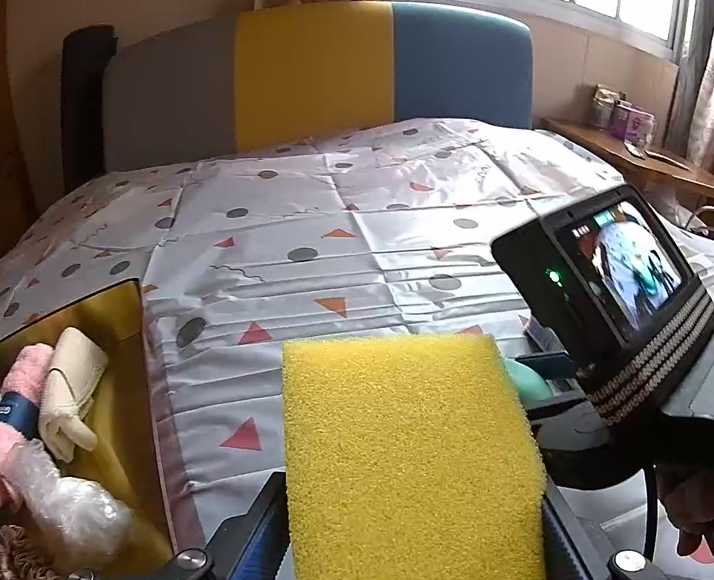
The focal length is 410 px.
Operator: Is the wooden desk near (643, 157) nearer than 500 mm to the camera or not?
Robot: no
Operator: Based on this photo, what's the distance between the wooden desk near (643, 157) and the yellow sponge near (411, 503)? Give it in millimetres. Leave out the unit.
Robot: 1227
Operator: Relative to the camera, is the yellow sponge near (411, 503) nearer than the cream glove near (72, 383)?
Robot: yes
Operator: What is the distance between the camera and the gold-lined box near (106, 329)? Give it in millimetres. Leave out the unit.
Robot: 299
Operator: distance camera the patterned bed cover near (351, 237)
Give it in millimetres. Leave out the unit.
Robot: 449
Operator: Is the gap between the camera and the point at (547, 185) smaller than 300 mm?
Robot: no
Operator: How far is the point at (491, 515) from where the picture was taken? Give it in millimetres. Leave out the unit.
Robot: 82
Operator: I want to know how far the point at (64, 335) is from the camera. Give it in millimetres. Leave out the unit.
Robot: 254
